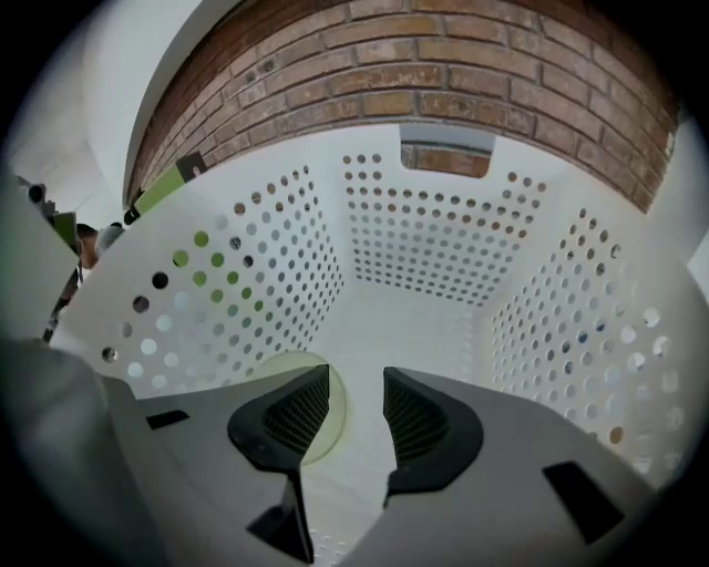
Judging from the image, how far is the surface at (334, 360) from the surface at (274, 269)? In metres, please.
0.135m
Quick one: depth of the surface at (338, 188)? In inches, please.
6.6in
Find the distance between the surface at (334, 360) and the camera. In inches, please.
7.9in
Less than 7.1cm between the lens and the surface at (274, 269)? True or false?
false
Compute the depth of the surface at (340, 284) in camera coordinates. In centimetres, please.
24.7cm
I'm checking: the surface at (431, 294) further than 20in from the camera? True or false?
false
